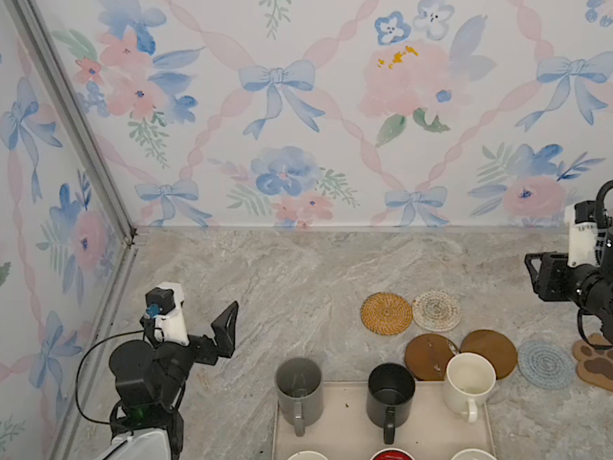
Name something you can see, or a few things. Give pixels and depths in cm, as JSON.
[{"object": "beige serving tray", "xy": [434, 433], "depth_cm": 92.5}, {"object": "grey mug", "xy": [299, 380], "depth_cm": 87.8}]
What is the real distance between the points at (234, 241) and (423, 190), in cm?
45.2
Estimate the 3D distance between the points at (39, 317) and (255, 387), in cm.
40.1
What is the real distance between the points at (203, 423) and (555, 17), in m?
0.94
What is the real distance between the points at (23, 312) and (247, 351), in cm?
39.4
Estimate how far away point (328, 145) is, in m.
1.09
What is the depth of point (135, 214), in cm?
123.3
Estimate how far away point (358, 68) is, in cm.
95.9
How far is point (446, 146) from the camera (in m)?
1.10
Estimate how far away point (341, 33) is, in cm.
91.7
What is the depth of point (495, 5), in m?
0.88
